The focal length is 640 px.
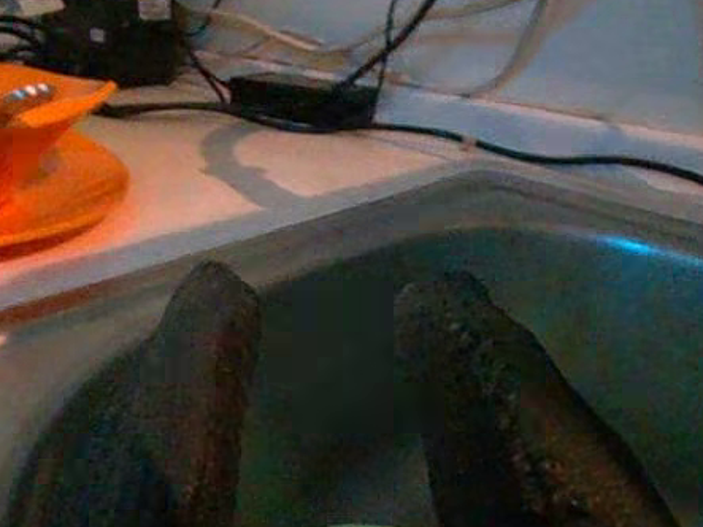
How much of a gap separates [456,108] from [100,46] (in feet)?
1.20

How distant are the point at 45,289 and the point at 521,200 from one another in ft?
0.89

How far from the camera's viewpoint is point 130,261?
27.4cm

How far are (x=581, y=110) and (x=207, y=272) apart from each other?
0.41m

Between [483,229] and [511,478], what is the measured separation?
300 millimetres

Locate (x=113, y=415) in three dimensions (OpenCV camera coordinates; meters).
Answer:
(-0.025, 0.016, 0.064)

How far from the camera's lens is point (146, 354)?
0.07 meters

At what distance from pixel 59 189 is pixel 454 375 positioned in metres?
0.29

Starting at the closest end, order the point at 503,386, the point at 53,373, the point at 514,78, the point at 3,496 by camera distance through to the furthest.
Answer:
the point at 503,386 → the point at 3,496 → the point at 53,373 → the point at 514,78

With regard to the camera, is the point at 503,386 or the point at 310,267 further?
the point at 310,267

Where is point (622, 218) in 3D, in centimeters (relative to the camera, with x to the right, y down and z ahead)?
(15.0, -2.5, 36.8)

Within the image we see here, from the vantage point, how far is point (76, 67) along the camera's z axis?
2.022 feet

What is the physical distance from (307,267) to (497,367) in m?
0.22

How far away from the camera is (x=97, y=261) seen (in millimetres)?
270

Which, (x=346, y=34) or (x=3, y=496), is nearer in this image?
(x=3, y=496)

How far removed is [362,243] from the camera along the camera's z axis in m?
0.32

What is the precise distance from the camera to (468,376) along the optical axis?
3.03 inches

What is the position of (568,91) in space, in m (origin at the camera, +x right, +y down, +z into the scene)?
(0.146, -0.117, 0.444)

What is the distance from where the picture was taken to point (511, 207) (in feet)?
1.25

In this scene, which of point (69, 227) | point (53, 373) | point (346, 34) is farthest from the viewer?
point (346, 34)

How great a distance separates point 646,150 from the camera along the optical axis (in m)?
0.42

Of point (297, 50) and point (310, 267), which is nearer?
point (310, 267)

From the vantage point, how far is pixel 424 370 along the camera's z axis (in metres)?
0.09
